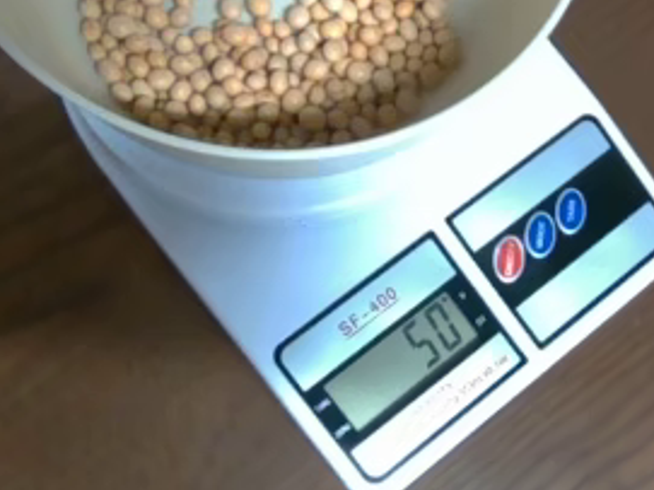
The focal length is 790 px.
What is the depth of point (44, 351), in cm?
26.0
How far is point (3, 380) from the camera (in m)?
0.257
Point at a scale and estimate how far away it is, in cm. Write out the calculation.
Pixel: (409, 278)
Endpoints: (215, 313), (556, 51)
Apparent size = sqrt((556 - 215)^2 + (313 - 51)^2) = 430 px
True size: about 15.0 cm
Distance from the camera = focal length * true size / apparent size = 790 * 15.0 / 430 = 27.6 cm
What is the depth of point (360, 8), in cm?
24.8
